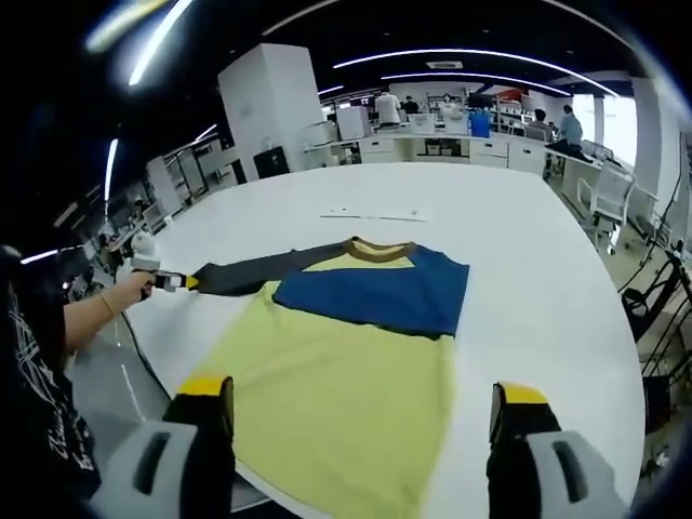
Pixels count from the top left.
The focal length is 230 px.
Q1. Range to the spot at pixel (x=479, y=182)?
A1. Around 26.4 inches

Q2. Is it the spot at pixel (x=278, y=183) or the spot at pixel (x=288, y=348) that's closer to the camera?
A2. The spot at pixel (x=288, y=348)

Q3. What is the depth value of the spot at pixel (x=182, y=263)?
A3. Around 24.3 inches

Q4. Depth-wise, which is further back, the spot at pixel (x=321, y=230) or the spot at pixel (x=481, y=443)?
A4. The spot at pixel (x=321, y=230)

